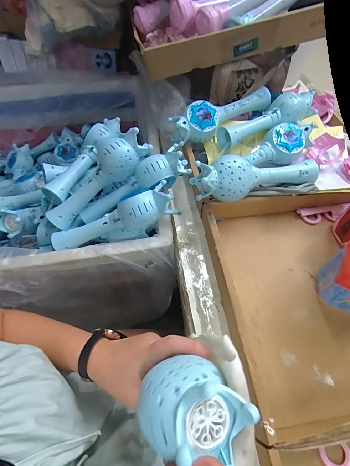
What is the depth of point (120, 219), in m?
0.420
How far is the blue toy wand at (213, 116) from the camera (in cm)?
53.2
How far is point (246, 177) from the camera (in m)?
0.395
